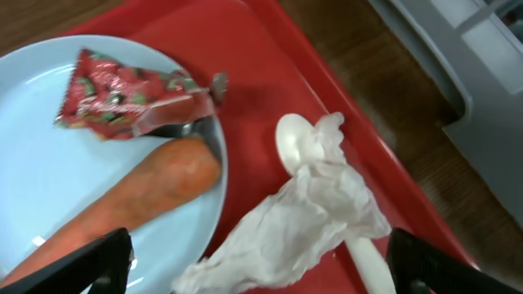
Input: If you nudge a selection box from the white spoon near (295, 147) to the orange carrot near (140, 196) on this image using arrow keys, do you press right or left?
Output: left
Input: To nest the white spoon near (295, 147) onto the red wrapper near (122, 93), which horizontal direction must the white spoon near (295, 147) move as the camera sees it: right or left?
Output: left
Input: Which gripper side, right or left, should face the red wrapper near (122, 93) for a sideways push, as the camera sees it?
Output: left
